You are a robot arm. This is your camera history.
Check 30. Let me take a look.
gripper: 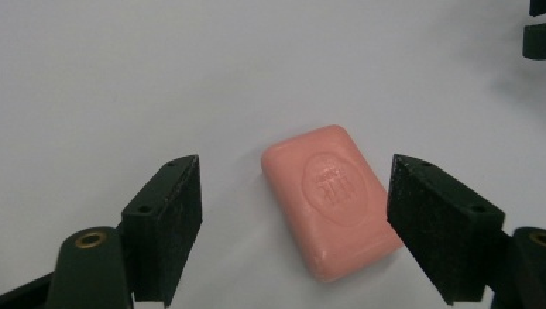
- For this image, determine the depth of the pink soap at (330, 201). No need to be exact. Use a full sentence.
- The pink soap at (330, 201) lies at roughly 157 mm from the camera.
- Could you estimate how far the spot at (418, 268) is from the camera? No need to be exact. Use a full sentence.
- The spot at (418, 268) has a depth from the camera of 169 mm.
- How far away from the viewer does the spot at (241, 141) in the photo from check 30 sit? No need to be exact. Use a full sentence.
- From where the picture was taken, the spot at (241, 141) in the photo from check 30 is about 203 mm away.
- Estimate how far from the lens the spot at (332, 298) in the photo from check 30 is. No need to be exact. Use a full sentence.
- In camera coordinates, the spot at (332, 298) in the photo from check 30 has a depth of 159 mm.
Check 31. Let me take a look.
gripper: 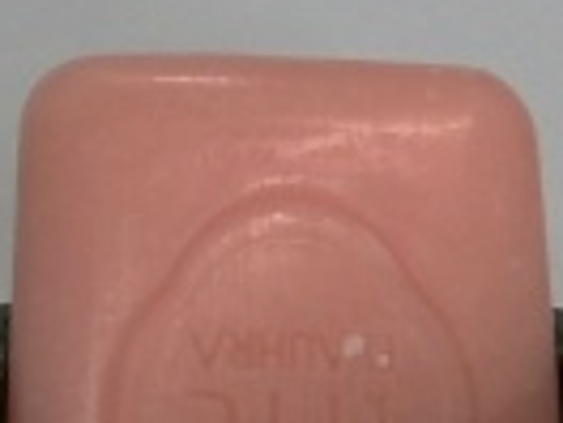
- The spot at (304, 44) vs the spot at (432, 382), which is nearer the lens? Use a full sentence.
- From the camera's viewpoint, the closer of the spot at (304, 44) and the spot at (432, 382) is the spot at (432, 382).
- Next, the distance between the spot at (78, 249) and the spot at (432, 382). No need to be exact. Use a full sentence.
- The direct distance between the spot at (78, 249) and the spot at (432, 382) works out to 30 mm.
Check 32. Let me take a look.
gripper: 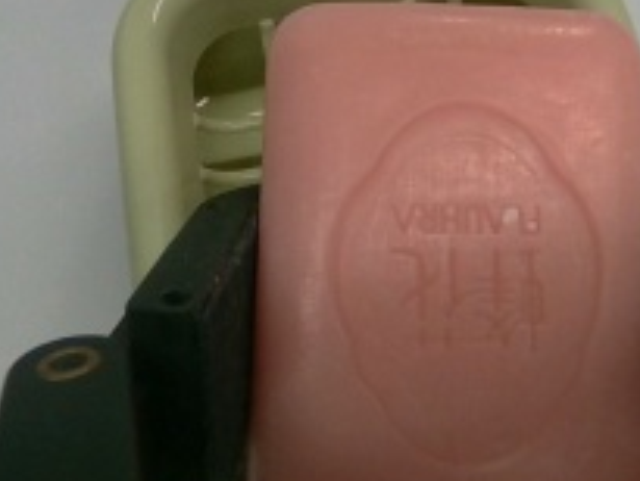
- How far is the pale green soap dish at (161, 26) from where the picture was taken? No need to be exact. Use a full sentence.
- The pale green soap dish at (161, 26) lies at roughly 110 mm from the camera.
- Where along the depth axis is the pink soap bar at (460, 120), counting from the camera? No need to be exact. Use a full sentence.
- The pink soap bar at (460, 120) is at a depth of 74 mm.
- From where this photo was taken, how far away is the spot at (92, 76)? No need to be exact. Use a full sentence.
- In camera coordinates, the spot at (92, 76) has a depth of 142 mm.
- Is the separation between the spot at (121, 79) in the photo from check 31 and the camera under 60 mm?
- no
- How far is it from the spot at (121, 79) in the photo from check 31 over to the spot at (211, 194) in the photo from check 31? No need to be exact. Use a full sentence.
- The segment joining the spot at (121, 79) in the photo from check 31 and the spot at (211, 194) in the photo from check 31 has a length of 13 mm.
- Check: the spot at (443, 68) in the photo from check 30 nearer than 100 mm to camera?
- no
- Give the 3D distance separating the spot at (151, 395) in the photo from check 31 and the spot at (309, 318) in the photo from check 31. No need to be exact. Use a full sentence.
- distance from the spot at (151, 395) in the photo from check 31 to the spot at (309, 318) in the photo from check 31 is roughly 14 mm
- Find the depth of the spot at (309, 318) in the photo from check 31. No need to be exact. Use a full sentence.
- Along the camera's viewing axis, the spot at (309, 318) in the photo from check 31 is 73 mm out.
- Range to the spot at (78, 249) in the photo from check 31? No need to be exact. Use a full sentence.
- Along the camera's viewing axis, the spot at (78, 249) in the photo from check 31 is 73 mm out.
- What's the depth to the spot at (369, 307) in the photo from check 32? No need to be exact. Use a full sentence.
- The z-distance from the camera to the spot at (369, 307) in the photo from check 32 is 72 mm.
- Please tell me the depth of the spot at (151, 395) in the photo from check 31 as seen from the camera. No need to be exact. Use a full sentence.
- The camera depth at the spot at (151, 395) in the photo from check 31 is 70 mm.
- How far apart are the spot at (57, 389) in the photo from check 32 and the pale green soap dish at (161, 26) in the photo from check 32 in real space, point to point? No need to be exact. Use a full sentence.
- Measured in 3D, the distance from the spot at (57, 389) in the photo from check 32 to the pale green soap dish at (161, 26) in the photo from check 32 is 66 mm.
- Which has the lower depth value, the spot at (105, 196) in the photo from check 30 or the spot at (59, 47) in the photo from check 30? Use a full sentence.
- Between the spot at (59, 47) in the photo from check 30 and the spot at (105, 196) in the photo from check 30, the nearer to the camera turns out to be the spot at (105, 196) in the photo from check 30.
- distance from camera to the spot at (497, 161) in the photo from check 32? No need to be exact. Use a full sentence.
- The camera depth at the spot at (497, 161) in the photo from check 32 is 73 mm.
